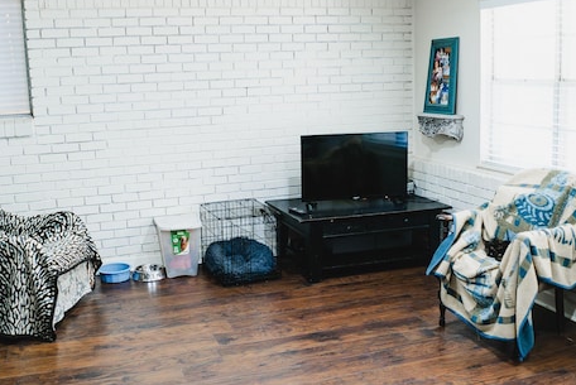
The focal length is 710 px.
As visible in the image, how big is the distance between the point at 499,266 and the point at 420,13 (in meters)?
2.89

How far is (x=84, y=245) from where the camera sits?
15.6ft

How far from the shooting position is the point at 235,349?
4105 millimetres

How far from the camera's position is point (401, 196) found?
560 centimetres

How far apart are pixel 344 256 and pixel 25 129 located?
2.59 metres

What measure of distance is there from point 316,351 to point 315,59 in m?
2.73

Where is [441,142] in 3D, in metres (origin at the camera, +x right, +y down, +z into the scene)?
(1.26, -0.41, 5.82)

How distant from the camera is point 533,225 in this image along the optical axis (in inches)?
163

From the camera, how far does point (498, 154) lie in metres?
5.19

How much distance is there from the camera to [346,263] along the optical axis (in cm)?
545

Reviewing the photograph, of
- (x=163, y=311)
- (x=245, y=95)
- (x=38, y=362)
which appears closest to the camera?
(x=38, y=362)

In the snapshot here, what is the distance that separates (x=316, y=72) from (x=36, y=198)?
2.43 metres

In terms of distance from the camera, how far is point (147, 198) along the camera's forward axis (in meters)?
5.65

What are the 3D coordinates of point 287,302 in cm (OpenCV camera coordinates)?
(0, 75, 488)

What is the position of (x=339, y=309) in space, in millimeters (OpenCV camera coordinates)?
(337, 773, 4686)

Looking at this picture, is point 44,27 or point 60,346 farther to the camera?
point 44,27

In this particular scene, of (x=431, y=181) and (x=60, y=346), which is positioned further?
(x=431, y=181)

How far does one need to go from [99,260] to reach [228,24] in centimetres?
209

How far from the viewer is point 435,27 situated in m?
5.77

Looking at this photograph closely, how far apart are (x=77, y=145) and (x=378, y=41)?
2612mm

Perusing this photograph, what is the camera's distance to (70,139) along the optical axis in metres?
5.44

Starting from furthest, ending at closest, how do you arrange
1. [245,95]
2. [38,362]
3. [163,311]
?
[245,95] → [163,311] → [38,362]

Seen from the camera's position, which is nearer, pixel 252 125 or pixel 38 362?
pixel 38 362
